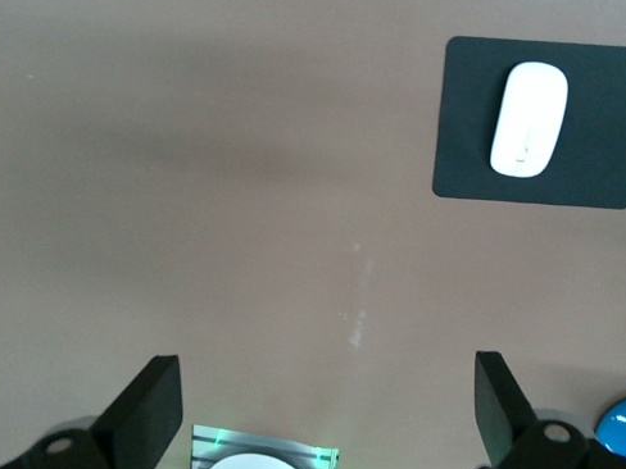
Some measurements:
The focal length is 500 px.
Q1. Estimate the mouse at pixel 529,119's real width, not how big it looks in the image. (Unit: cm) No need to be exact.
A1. Probably around 6 centimetres.

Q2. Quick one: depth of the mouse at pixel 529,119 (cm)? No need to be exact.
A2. Roughly 47 centimetres.

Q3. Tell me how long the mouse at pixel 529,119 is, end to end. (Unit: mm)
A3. 111 millimetres.

